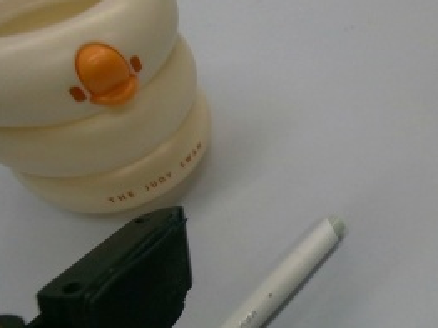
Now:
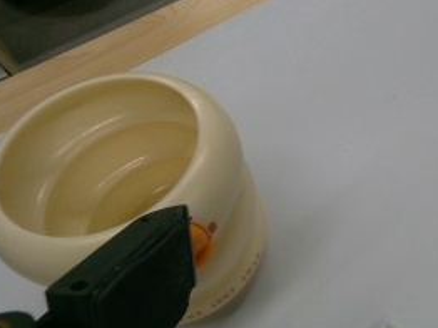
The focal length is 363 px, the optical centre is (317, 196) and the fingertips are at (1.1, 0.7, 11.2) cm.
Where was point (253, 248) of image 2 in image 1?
[194, 135]
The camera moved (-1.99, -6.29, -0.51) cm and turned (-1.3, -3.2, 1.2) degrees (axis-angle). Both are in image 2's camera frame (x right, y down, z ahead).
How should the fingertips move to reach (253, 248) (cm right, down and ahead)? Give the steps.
Match in image 1: (194, 135)
Lens distortion: small
Without the rotation = (194, 135) rotated by (1.3, 3.2, -1.2) degrees = (214, 130)
Disparity in y = 130 - 248 = -118 px
Pixels from centre = 130 - 196 = -66 px
Depth = (focal length * move down - pixels from centre * move ahead) / disparity = (363 * (-6.29) - (-66) * (-0.51)) / (-118) = (-2283.27 - 33.66) / (-118) = -2316.93 / (-118) = 19.6 cm
Right of the camera = (x - centre x) * depth / focal length = (253 - 317) * 19.6 / 363 = -3.5 cm
Down from the camera = (y - centre y) * depth / focal length = (248 - 196) * 19.6 / 363 = 2.8 cm
From the fingertips = (right, down, depth) - fingertips = (-3.5, 2.8, 19.6) - (1.1, 0.7, 11.2) = (-4.6, 2.1, 8.4) cm
If I closed now, would that point be between the fingertips? no
